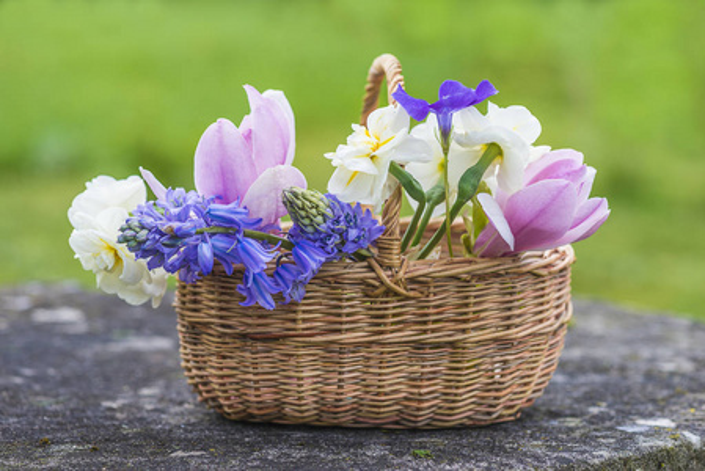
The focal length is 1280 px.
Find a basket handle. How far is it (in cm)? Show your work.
Location: (394, 200)
Endpoints: (380, 55), (391, 267)
Size in the image = √((391 − 380)² + (267 − 55)²) = 212 px
Real size ≈ 9.5 cm
Distance = focal length × real size / size in the image = 1280 × 9.5 / 212 = 57.4 cm
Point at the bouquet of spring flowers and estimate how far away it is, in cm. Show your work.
Location: (343, 217)
Endpoints: (69, 240), (592, 170)
Size in the image = √((592 − 69)² + (240 − 170)²) = 528 px
Real size ≈ 23.3 cm
Distance = focal length × real size / size in the image = 1280 × 23.3 / 528 = 56.5 cm
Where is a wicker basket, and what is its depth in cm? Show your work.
Location: (383, 335)
Endpoints: (182, 357), (569, 316)
Size in the image = √((569 − 182)² + (357 − 316)²) = 389 px
Real size ≈ 17.9 cm
Distance = focal length × real size / size in the image = 1280 × 17.9 / 389 = 58.9 cm
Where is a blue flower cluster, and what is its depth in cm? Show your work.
Location: (228, 242)
Endpoints: (121, 236), (366, 248)
Size in the image = √((366 − 121)² + (248 − 236)²) = 245 px
Real size ≈ 10.5 cm
Distance = focal length × real size / size in the image = 1280 × 10.5 / 245 = 54.9 cm
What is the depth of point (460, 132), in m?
0.569
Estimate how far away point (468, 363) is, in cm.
59.8
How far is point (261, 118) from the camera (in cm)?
57.5
